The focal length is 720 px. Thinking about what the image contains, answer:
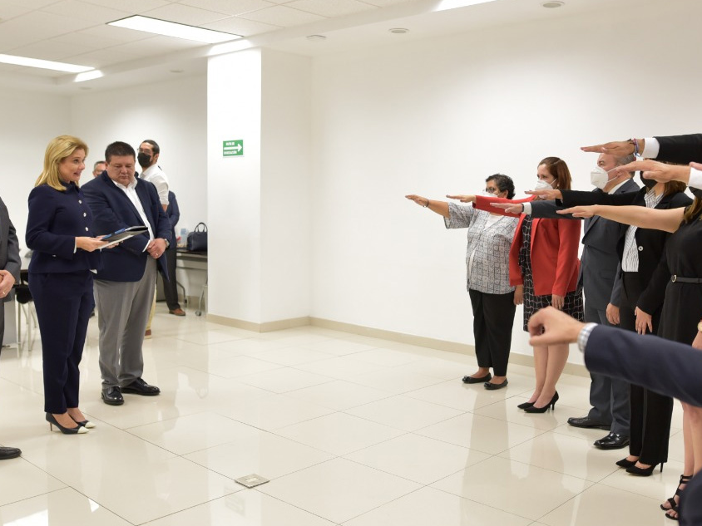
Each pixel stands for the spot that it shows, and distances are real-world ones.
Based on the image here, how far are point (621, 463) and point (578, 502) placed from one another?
61cm

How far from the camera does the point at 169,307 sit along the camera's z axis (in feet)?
30.9

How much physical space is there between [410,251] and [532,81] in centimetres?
214

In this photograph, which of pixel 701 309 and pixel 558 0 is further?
pixel 558 0

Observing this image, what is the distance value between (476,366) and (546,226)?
2.00m

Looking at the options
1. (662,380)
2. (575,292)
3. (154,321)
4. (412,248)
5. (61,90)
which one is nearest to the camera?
(662,380)

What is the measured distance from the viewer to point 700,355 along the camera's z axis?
1.40m

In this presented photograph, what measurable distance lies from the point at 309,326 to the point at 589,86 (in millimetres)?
4247

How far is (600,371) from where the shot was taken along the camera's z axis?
1445 millimetres

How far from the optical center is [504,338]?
18.7 ft

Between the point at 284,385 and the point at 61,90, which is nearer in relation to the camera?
the point at 284,385

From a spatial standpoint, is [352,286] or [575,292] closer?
[575,292]

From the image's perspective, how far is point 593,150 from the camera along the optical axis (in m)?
3.10

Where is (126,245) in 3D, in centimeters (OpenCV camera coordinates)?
(-158, -12, 519)

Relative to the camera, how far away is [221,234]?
8576 millimetres

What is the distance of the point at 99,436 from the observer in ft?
15.1

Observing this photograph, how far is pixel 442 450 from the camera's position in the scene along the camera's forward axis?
4.32 meters

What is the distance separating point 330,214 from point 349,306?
42.6 inches

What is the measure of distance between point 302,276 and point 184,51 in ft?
10.0

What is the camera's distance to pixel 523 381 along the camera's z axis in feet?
19.7

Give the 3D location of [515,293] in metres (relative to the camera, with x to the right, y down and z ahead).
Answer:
(1.27, 0.24, 5.52)

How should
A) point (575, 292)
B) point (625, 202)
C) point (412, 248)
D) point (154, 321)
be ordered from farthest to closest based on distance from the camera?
point (154, 321)
point (412, 248)
point (575, 292)
point (625, 202)

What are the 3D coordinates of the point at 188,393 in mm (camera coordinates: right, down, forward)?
(-1254, 1011, 5652)
